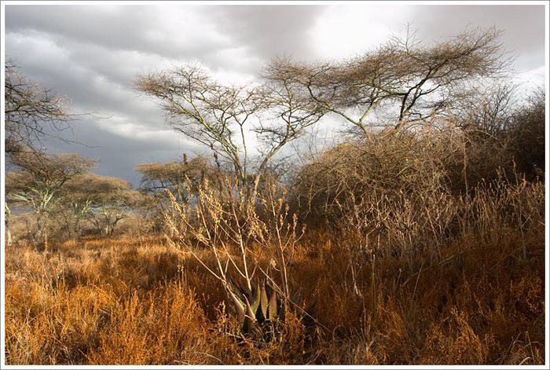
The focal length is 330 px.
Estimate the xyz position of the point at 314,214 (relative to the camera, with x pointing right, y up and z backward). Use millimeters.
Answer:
(1070, -784, -8945)

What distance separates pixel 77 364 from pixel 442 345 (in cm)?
247

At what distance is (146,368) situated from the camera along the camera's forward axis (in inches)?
77.0

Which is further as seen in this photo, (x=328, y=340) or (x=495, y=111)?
(x=495, y=111)

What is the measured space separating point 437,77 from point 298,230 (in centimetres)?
752

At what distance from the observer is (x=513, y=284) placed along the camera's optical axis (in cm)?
315

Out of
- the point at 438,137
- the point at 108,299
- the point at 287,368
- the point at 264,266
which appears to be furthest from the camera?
the point at 438,137

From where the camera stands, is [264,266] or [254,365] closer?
[254,365]

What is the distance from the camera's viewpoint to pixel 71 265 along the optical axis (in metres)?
5.54

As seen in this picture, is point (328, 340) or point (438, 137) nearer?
point (328, 340)

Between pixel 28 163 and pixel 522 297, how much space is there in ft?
30.2

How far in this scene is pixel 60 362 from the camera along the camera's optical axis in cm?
236

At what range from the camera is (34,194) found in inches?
877

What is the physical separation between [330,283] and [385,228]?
2.06 meters

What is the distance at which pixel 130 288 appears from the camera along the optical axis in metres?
3.92

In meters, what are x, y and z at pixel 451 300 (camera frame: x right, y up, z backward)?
(1.54, -1.01, -2.89)

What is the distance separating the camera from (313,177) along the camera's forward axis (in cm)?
764

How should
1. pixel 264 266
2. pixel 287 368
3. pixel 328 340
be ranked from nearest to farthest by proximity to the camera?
pixel 287 368 → pixel 328 340 → pixel 264 266

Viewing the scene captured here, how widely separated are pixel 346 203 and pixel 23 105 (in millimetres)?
6523

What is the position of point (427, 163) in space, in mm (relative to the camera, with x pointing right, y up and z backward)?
(2764, 400, -6031)

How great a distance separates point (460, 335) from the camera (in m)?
2.42

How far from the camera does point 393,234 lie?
4531 mm

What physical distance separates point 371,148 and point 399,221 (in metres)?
2.04
